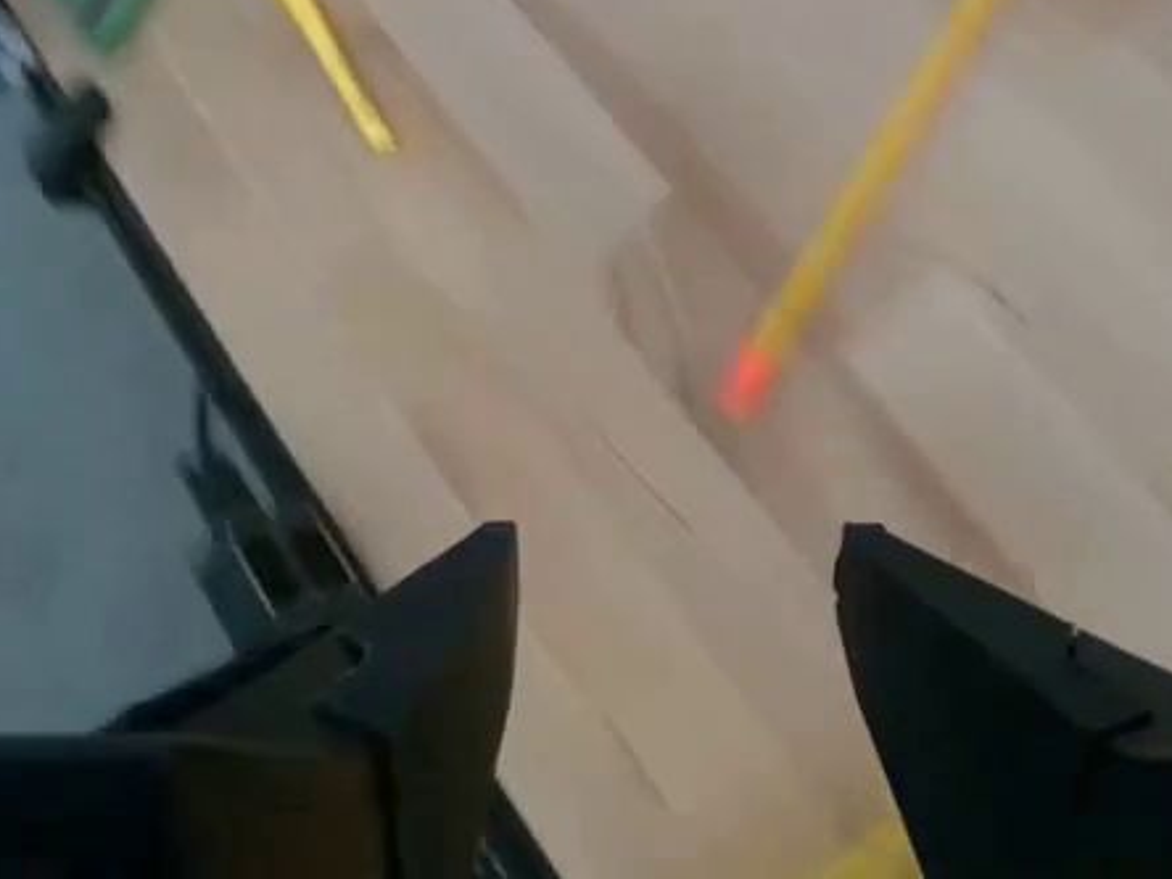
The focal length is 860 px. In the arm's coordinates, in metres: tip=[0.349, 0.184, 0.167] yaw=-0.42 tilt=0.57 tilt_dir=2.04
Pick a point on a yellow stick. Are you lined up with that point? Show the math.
Yellow stick: pixel (766, 349)
Where the gripper would land: (889, 464)
Error right in the picture ≈ -0.039 m
Error up in the picture ≈ 0.036 m
Picture right, in the arm's axes = (cos(yaw), sin(yaw)) = (cos(-0.42), sin(-0.42)) = (0.913, -0.408)
Picture up, in the arm's axes = (-sin(yaw), cos(yaw)) = (0.408, 0.913)
Move = error right × picture right + error up × picture up = -0.039 × (0.913, -0.408) + 0.036 × (0.408, 0.913) = (-0.021, 0.049) m
Target = tip + move = (0.349, 0.184) + (-0.021, 0.049) = (0.328, 0.233) m
Length of the move = √((-0.021)² + 0.049²) = 0.053 m
Lined up (within 0.02 m)? 0.053 ≥ 0.02, so no
